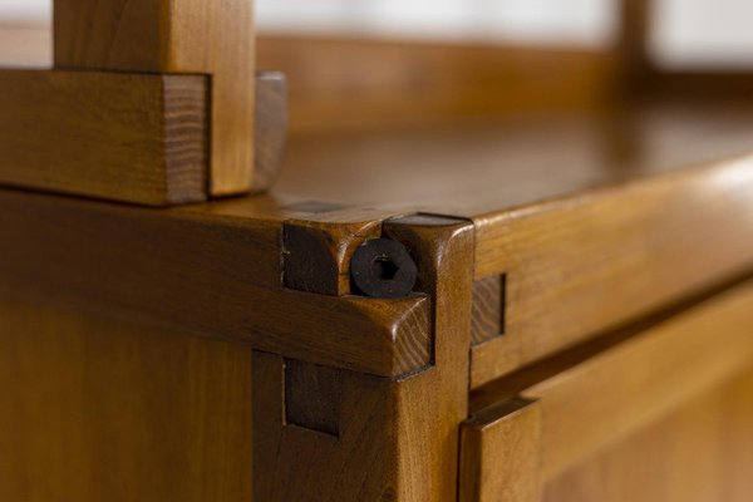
Q: narrower than 0.04 m, the black hexagonal bolt head?
A: Yes
Q: Guess how far the black hexagonal bolt head is from the lens. (Unit: m)
A: 0.471
